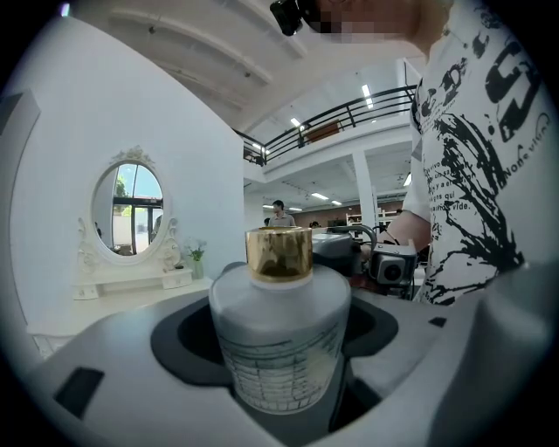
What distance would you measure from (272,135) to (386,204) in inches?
200.60

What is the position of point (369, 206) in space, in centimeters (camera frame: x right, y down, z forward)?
(155.0, -29.4, 200.4)

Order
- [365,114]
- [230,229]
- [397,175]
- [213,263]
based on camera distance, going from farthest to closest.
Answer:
[397,175]
[365,114]
[230,229]
[213,263]

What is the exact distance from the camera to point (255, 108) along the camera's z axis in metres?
3.395

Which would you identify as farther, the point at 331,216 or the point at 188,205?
the point at 331,216

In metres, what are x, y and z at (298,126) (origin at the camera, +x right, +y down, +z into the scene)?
(0.485, -2.562, 2.984)

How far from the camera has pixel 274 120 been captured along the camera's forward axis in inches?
139.47

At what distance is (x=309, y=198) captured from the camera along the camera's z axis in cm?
462.9

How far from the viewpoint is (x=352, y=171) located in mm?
3173

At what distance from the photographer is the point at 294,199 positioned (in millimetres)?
4773

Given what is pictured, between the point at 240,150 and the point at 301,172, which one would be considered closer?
the point at 240,150

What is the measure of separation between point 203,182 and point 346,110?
3.422 metres

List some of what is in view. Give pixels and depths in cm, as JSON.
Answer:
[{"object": "shiny gold cap", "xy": [279, 253], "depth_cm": 7.5}]

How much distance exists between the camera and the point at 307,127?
290.7cm

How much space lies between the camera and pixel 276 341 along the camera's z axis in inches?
2.14

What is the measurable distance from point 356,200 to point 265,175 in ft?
11.391

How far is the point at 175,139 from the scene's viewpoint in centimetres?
73.0

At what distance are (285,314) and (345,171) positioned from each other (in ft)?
12.535
